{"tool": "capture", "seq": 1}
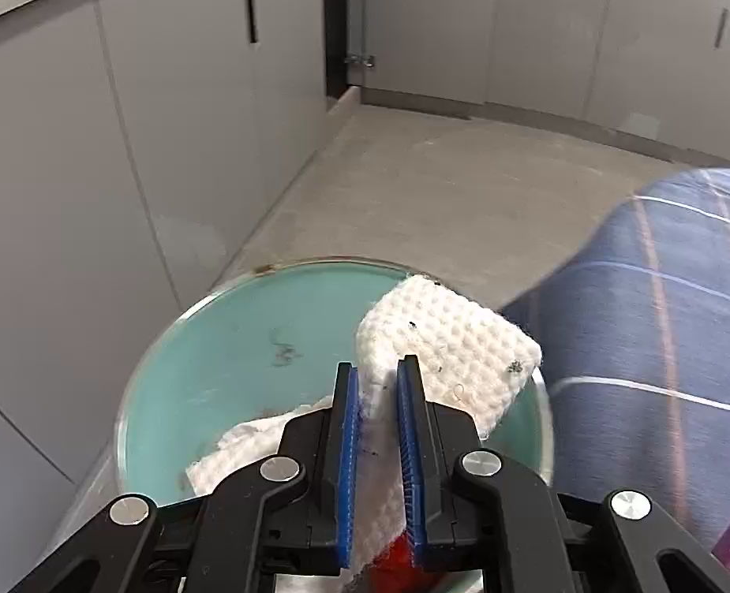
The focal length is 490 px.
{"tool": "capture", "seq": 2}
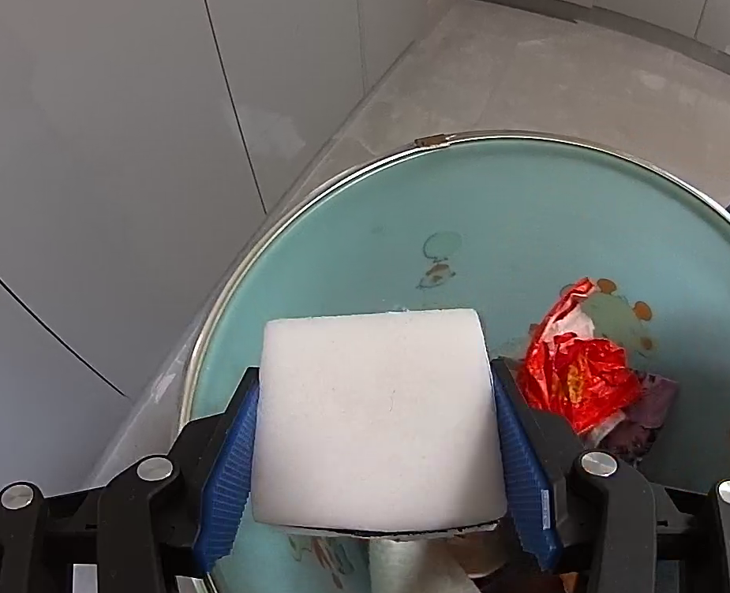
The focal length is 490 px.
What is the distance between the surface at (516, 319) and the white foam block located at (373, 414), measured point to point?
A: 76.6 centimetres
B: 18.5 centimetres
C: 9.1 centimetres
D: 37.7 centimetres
B
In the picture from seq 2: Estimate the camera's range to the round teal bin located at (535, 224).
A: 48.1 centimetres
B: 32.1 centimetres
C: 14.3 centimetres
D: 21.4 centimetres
D
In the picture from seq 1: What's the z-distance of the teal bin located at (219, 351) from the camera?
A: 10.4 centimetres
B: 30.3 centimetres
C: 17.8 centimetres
B
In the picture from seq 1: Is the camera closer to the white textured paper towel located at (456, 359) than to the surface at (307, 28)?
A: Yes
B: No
A
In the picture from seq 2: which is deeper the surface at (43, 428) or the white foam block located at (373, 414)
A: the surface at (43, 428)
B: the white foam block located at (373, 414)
A
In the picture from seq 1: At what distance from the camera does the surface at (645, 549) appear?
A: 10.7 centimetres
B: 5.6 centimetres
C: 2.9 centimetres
B
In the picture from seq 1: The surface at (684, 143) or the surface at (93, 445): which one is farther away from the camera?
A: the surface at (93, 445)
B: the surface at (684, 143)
B
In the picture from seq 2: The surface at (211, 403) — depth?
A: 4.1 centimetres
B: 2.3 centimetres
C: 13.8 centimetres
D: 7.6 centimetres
C
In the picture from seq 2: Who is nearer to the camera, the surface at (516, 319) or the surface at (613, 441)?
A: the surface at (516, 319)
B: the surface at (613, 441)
B
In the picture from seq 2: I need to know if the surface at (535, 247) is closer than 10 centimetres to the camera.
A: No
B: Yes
A
